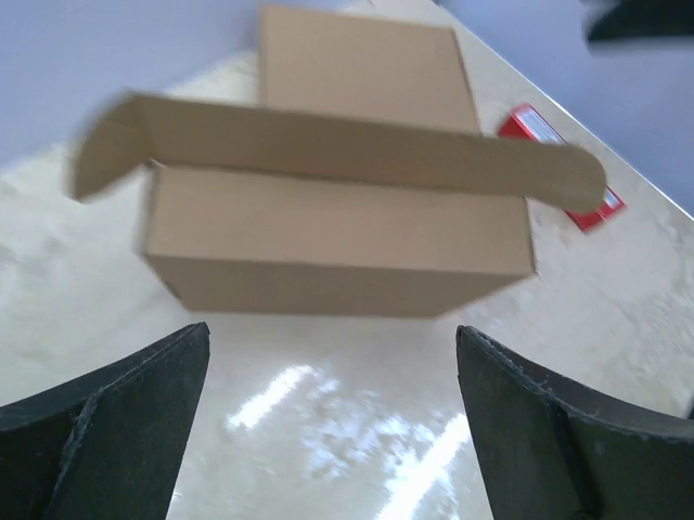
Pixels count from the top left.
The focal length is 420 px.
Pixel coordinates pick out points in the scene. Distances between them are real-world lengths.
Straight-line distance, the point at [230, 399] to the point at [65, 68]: 35.8 cm.
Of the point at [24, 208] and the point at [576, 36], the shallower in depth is the point at [24, 208].
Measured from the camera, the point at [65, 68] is 40.8 cm away.
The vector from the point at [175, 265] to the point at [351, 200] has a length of 12.4 cm.
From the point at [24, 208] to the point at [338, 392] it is 36.5 cm.
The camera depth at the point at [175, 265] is 27.2 cm.
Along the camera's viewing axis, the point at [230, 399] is 39.0 cm out.
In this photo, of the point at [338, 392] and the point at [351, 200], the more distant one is the point at [338, 392].
